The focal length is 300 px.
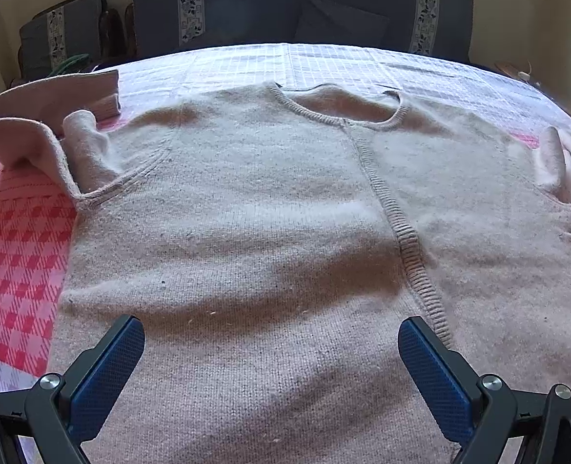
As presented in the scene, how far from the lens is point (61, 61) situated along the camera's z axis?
1.006 meters

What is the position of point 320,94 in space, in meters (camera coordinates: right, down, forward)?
(0.041, -0.155, 0.315)

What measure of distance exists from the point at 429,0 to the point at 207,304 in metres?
1.518

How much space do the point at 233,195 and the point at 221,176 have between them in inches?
1.03

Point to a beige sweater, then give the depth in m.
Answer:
[269,211], 0.204 m

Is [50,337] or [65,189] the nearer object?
[50,337]

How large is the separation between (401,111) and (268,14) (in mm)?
1079

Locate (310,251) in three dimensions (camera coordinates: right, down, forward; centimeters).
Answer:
(1.5, 1.2, 17.9)

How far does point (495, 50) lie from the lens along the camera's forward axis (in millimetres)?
1145

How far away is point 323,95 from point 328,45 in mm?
280

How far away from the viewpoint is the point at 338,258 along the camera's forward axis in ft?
0.579

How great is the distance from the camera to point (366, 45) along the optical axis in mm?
1044

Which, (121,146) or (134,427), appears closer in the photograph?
(134,427)

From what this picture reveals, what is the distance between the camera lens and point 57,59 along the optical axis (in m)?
0.995

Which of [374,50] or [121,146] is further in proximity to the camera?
[374,50]

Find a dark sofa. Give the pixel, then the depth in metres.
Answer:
(297, 7), 1.002 metres

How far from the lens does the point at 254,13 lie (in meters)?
1.022

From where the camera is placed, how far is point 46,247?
188 millimetres

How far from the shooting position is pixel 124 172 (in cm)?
23.3
